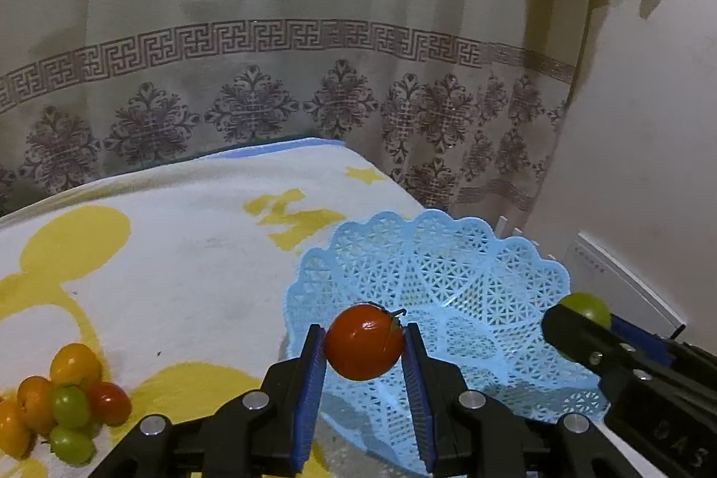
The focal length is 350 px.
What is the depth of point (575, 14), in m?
0.591
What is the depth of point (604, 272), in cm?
78.1
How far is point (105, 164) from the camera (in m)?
0.390
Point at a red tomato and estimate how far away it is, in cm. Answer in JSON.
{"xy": [364, 342], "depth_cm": 10.9}
